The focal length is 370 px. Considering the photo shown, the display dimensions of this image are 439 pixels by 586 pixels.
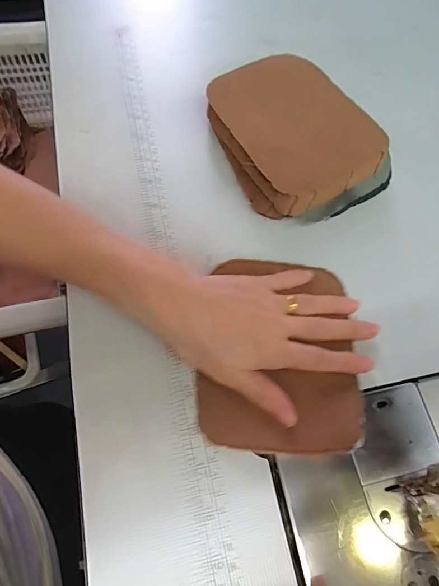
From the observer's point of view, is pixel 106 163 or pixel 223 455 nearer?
pixel 223 455

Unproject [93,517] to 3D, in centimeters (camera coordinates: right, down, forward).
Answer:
(-7.6, 13.6, 22.4)

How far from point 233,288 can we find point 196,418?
9.3cm

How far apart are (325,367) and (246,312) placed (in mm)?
68

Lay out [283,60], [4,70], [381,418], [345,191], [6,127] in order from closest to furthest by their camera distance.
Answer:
[381,418]
[345,191]
[283,60]
[6,127]
[4,70]

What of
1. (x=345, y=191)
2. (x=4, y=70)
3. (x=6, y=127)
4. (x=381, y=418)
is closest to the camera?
(x=381, y=418)

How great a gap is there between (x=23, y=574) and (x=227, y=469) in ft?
0.584

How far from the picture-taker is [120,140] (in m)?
0.341

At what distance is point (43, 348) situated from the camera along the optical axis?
81.9cm

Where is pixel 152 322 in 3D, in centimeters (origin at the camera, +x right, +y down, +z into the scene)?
(-4.5, 2.0, 24.8)

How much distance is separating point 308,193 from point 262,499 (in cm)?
22.6

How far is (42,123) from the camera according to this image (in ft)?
2.102

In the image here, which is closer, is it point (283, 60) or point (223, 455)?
point (223, 455)

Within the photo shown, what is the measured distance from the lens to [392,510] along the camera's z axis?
0.785 ft

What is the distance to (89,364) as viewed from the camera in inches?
10.30

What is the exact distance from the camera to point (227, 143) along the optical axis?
12.64 inches

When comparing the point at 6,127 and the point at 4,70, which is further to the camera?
the point at 4,70

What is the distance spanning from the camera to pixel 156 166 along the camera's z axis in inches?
12.94

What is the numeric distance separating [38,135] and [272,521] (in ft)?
1.985

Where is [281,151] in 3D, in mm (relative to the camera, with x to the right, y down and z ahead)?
(49, -113, 295)

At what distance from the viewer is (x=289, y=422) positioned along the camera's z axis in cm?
24.6

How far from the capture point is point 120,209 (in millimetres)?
306

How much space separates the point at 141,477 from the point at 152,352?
82mm
